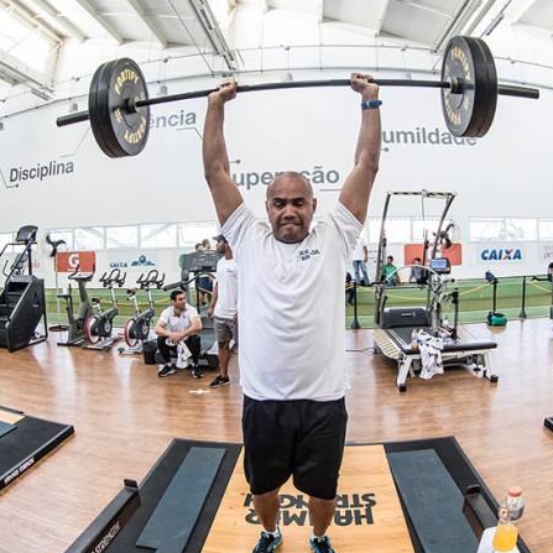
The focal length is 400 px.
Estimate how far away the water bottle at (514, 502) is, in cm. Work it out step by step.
Edges: (518, 487), (510, 521)
Actual size ≈ 10.7 cm
Apparent size = √((518 - 510)² + (521 - 487)²) = 35 px
Distance from the camera = focal length × actual size / apparent size = 400 × 10.7 / 35 = 122.3 cm
